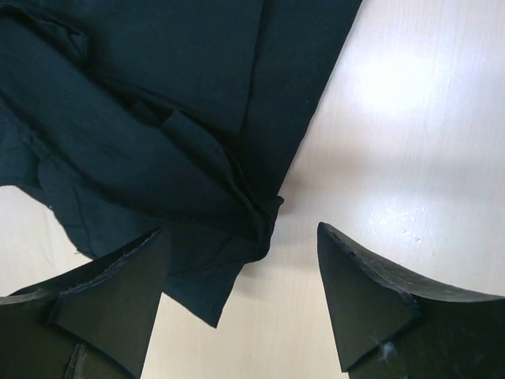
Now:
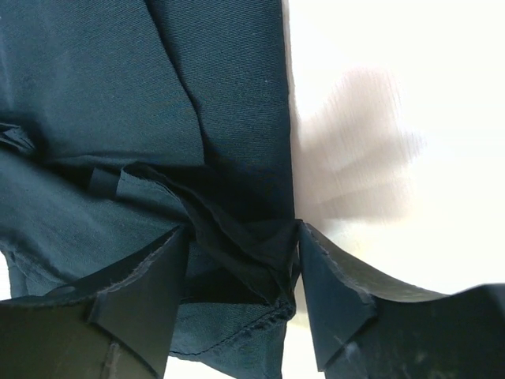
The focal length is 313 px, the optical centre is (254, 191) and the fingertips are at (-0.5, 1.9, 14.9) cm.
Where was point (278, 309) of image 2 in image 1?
[253, 250]
